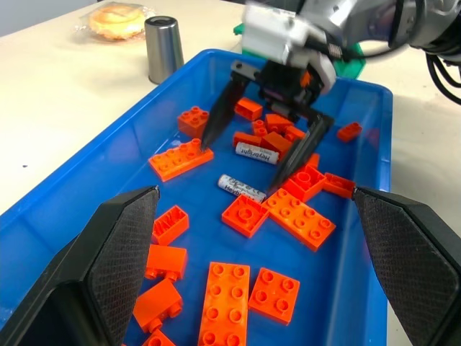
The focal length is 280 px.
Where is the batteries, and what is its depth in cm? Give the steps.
Pixel: (242, 187)
Edge pixels: (218, 179), (262, 201)
Apparent span = sqrt((262 - 218)^2 + (201 - 179)^2) = 49 px
Actual span ≈ 4.7 cm
Depth = focal length * actual span / apparent span = 280 * 4.7 / 49 = 26.9 cm
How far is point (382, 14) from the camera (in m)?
0.227
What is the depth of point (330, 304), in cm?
19.8
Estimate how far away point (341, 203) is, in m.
0.263
